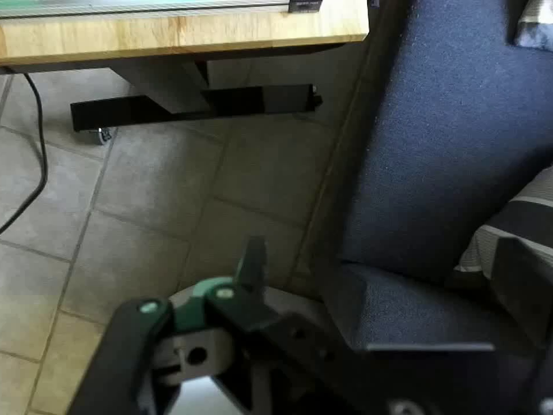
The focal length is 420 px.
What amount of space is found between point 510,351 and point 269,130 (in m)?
0.82

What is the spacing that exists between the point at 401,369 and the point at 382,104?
767mm

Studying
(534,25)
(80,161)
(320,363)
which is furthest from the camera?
(80,161)

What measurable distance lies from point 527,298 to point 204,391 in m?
0.62

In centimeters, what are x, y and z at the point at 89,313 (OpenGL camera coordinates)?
(-53.2, -30.2, -123.8)

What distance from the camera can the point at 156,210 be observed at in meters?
1.22

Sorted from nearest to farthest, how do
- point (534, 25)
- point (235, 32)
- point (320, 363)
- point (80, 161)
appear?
point (320, 363) < point (235, 32) < point (534, 25) < point (80, 161)

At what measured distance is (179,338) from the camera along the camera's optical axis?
0.361ft

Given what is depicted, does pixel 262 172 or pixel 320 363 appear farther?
pixel 262 172

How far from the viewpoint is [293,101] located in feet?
3.81

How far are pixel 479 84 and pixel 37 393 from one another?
1405 mm

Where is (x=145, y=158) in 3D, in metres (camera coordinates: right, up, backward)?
(-0.365, 0.138, -1.207)

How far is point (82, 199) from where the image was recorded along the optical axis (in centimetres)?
121.0

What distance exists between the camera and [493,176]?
2.651 feet

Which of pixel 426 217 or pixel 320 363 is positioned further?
pixel 426 217

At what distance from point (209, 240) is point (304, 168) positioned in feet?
1.13

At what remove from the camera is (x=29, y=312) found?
4.042 feet

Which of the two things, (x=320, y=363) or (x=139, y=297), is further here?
(x=139, y=297)

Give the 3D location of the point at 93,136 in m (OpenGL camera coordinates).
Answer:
(-0.502, 0.196, -1.196)

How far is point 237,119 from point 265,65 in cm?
17.2

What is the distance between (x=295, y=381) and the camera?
84 millimetres

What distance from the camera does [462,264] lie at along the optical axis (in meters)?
0.82

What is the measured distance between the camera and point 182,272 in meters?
1.24
